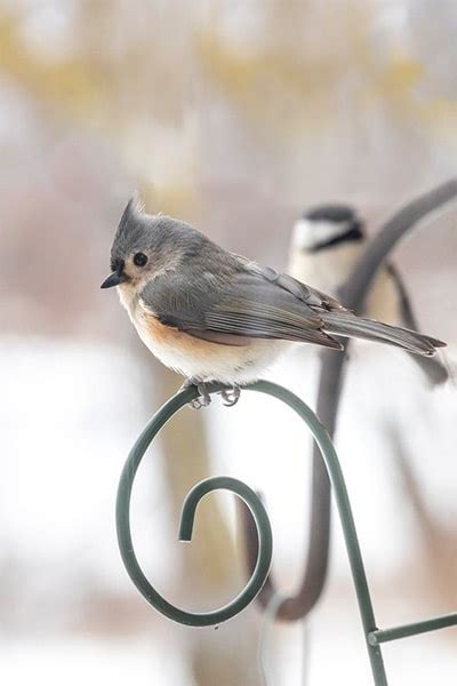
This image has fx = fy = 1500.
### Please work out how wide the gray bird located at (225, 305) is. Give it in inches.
My estimate is 2.6 in.

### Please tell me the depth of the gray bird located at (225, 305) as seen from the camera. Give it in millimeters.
The gray bird located at (225, 305) sits about 644 mm away.

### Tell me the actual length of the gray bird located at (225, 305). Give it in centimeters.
14.3 cm or so.

